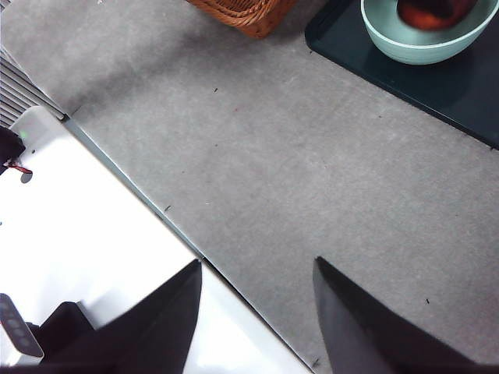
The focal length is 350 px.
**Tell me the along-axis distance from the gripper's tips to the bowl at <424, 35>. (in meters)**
about 0.301 m

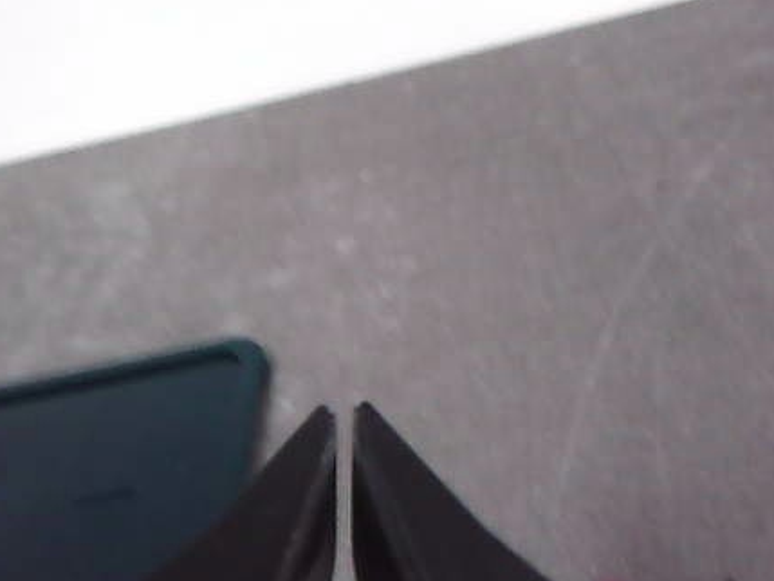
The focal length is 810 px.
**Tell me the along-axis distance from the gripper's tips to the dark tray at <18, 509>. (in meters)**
about 0.193 m

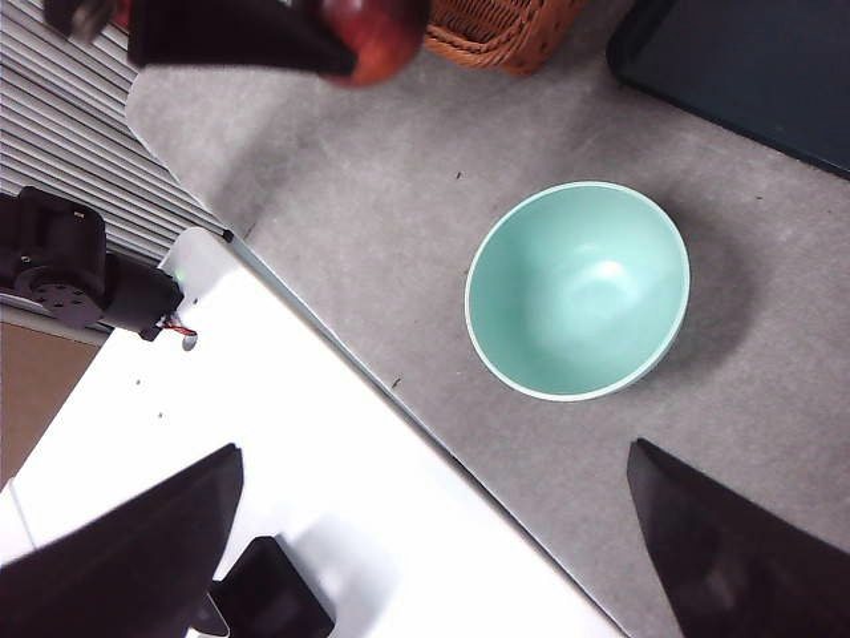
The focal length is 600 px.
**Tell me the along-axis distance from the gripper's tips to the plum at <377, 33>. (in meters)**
about 0.124 m

